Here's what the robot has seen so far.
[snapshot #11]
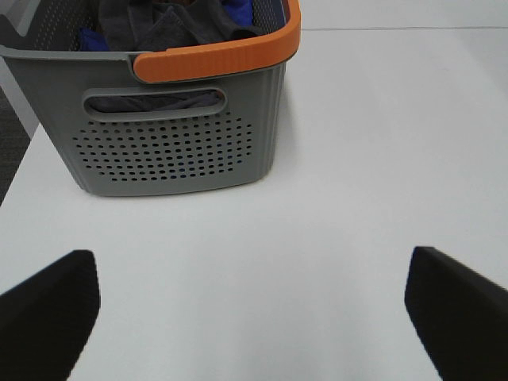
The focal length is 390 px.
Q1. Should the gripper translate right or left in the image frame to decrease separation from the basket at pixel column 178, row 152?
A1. left

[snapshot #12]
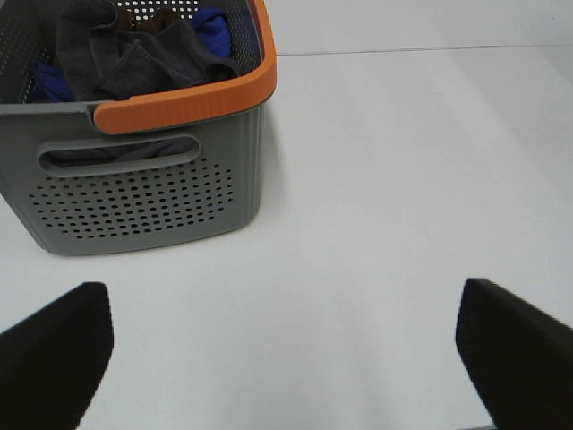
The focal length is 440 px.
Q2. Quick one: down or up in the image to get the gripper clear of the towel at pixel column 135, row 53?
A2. down

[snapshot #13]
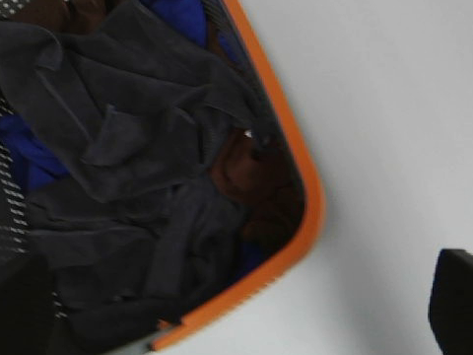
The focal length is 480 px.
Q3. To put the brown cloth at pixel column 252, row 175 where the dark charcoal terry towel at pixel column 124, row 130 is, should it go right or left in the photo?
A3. left

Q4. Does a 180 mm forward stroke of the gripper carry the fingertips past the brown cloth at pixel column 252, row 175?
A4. No

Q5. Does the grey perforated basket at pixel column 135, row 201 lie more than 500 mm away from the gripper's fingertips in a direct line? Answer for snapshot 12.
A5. No

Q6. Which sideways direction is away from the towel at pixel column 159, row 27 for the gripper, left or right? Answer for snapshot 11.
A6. right

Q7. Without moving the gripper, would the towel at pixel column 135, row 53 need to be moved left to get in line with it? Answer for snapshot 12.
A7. No

